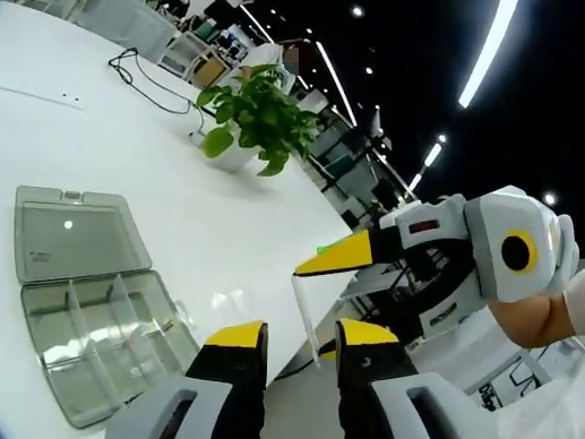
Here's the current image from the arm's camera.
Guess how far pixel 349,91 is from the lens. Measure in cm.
about 492.2 centimeters

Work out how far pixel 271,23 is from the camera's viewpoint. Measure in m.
about 4.252 meters

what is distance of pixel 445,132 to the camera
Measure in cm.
about 341.2 centimeters

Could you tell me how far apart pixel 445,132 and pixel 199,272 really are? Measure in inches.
about 177.0 inches

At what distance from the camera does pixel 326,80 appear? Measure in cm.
about 506.9 centimeters

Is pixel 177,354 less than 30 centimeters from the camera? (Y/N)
Y

